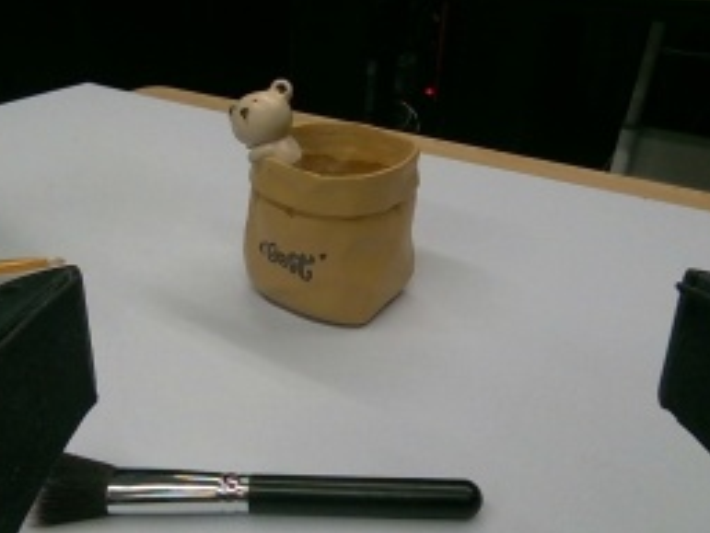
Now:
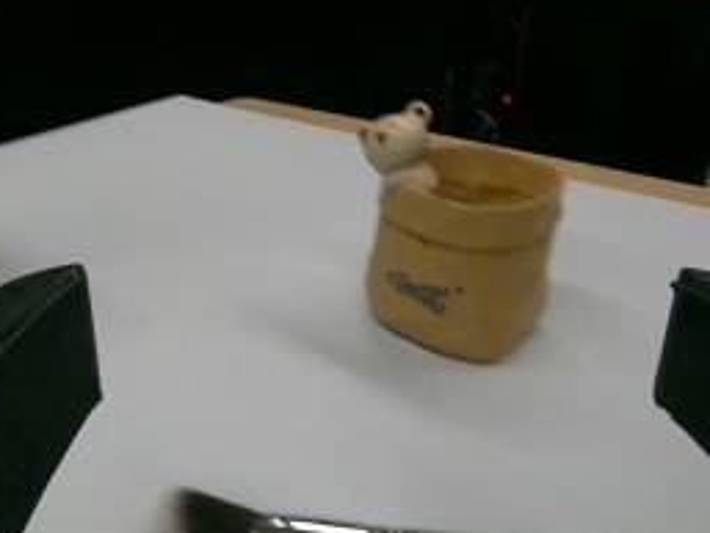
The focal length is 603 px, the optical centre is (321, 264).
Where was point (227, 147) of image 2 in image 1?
[129, 133]
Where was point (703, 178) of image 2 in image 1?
[608, 165]
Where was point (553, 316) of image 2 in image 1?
[423, 283]
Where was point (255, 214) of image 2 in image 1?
[150, 196]
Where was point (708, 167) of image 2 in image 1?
[612, 155]
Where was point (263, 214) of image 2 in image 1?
[159, 196]
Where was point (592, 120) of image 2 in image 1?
[507, 111]
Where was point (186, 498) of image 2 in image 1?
hidden
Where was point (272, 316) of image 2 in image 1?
[155, 291]
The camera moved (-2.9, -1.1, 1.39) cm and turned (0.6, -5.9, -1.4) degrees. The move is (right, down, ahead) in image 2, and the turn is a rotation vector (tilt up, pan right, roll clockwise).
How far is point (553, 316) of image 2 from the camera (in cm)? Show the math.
In image 1: (423, 283)
Lens distortion: small
Without the rotation = (423, 283) rotated by (-0.6, 5.9, 1.4) degrees = (488, 293)
Shift in x = 488 - 553 = -65 px
Pixels from centre = 488 - 321 = 167 px
Depth = (focal length * move right - pixels from centre * move ahead) / shift = (603 * (-2.9) - 167 * 1.39) / (-65) = (-1748.7 - 232.13) / (-65) = -1980.83 / (-65) = 30.5 cm
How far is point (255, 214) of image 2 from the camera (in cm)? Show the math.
In image 1: (150, 196)
Lens distortion: small
Without the rotation = (150, 196) rotated by (-0.6, 5.9, 1.4) degrees = (217, 201)
Shift in x = 217 - 255 = -38 px
Pixels from centre = 217 - 321 = -104 px
Depth = (focal length * move right - pixels from centre * move ahead) / shift = (603 * (-2.9) - (-104) * 1.39) / (-38) = (-1748.7 - (-144.56)) / (-38) = -1604.14 / (-38) = 42.2 cm
